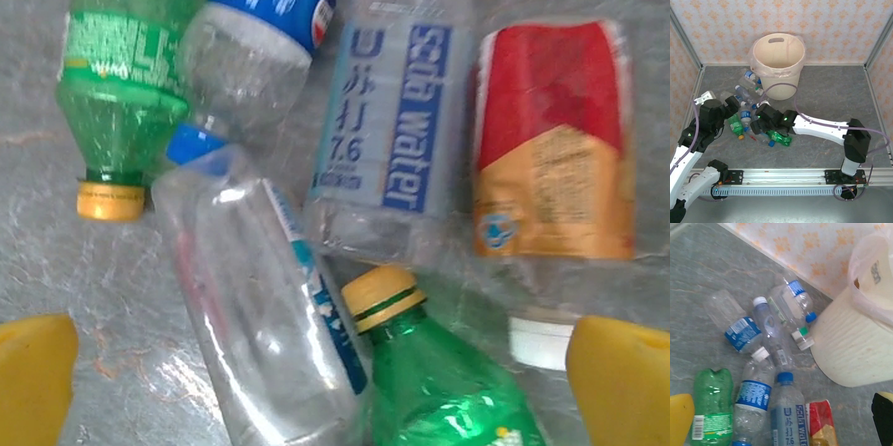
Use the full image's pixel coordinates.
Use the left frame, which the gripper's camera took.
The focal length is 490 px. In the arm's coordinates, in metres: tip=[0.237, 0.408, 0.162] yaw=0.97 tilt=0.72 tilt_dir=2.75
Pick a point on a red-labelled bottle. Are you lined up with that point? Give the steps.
Red-labelled bottle: at (554, 149)
Where the gripper would land, going straight down: (369, 309)
Error right in the image: about 0.071 m
Error up in the image: about 0.058 m
Image right, in the arm's axes = (cos(yaw), sin(yaw)) = (cos(0.97), sin(0.97)) = (0.565, 0.825)
Image up, in the arm's axes = (-sin(yaw), cos(yaw)) = (-0.825, 0.565)
Move = error right * image right + error up * image up = 0.071 * (0.565, 0.825) + 0.058 * (-0.825, 0.565) = (-0.008, 0.091) m
Goal = tip + move = (0.237, 0.408) + (-0.008, 0.091) = (0.229, 0.499) m
Distance to move = sqrt((-0.008)^2 + 0.091^2) = 0.091 m
Lined up (within 0.02 m)? 0.091 >= 0.02, so no
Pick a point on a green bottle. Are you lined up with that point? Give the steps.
Green bottle: at (442, 410)
Where the gripper would land, going straight down: (369, 309)
Error right in the image: about 0.025 m
Error up in the image: about -0.033 m
Image right, in the arm's axes = (cos(yaw), sin(yaw)) = (cos(0.97), sin(0.97)) = (0.565, 0.825)
Image up, in the arm's axes = (-sin(yaw), cos(yaw)) = (-0.825, 0.565)
Move = error right * image right + error up * image up = 0.025 * (0.565, 0.825) + (-0.033) * (-0.825, 0.565) = (0.041, 0.002) m
Goal = tip + move = (0.237, 0.408) + (0.041, 0.002) = (0.278, 0.410) m
Distance to move = sqrt(0.041^2 + 0.002^2) = 0.041 m
Lined up (within 0.02 m)? 0.041 >= 0.02, so no
